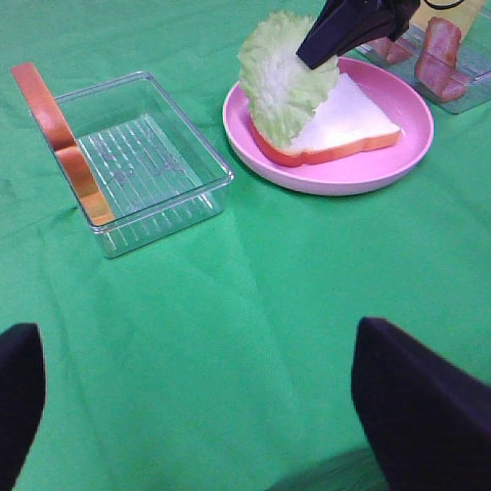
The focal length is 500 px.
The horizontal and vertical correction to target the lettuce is 3.4 in right and 0.8 in up.
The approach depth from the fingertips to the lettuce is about 14.6 in.
